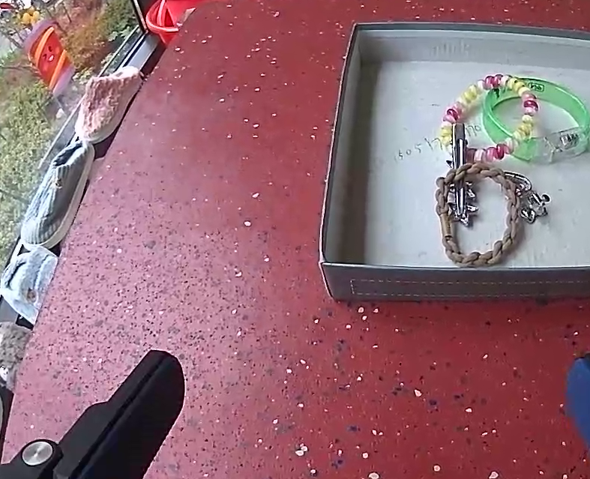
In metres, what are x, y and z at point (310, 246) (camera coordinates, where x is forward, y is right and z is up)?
(0.252, 0.009, -0.004)

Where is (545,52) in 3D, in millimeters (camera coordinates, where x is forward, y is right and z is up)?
(294, 187, 144)

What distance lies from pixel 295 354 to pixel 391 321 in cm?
4.9

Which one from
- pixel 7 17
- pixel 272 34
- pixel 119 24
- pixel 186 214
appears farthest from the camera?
pixel 119 24

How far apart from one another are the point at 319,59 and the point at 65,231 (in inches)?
25.97

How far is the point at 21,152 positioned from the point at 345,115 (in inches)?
32.15

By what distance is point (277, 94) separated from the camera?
1.101ft

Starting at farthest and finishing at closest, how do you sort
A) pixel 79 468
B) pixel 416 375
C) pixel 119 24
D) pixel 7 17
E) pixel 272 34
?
pixel 119 24
pixel 7 17
pixel 272 34
pixel 416 375
pixel 79 468

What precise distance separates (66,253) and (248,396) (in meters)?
0.16

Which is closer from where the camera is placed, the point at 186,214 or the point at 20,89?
the point at 186,214

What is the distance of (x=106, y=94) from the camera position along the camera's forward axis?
37.69 inches

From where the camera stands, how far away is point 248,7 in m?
0.44

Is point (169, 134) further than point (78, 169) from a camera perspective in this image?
No

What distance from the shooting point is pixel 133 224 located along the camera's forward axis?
28.4 centimetres

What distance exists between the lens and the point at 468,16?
36.7cm

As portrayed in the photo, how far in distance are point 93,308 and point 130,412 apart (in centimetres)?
18.7

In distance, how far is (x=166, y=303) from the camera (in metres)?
0.25

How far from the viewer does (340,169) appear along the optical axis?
9.82 inches

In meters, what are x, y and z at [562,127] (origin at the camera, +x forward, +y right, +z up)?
(0.262, 0.175, 0.074)

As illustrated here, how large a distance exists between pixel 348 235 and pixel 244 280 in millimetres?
61

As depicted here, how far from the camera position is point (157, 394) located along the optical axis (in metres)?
0.10

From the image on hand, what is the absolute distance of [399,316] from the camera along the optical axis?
0.715 ft
